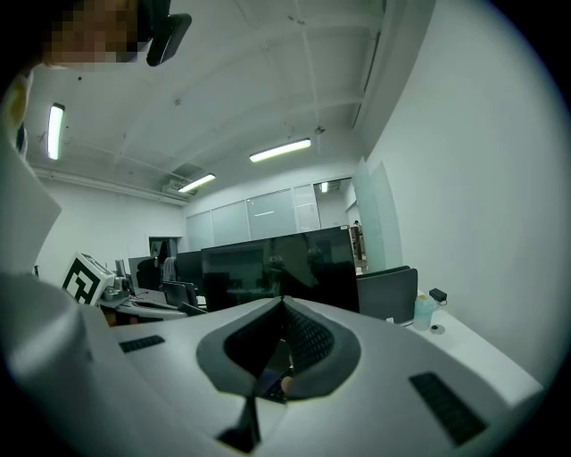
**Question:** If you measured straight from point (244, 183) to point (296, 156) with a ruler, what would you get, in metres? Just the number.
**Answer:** 1.437

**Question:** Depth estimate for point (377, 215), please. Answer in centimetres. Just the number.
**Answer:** 198.1

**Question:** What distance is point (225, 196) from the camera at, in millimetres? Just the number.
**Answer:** 3381

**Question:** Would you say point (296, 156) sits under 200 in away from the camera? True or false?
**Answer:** True

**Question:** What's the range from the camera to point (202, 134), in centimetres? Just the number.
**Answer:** 218.8

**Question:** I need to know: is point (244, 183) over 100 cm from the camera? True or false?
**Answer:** True

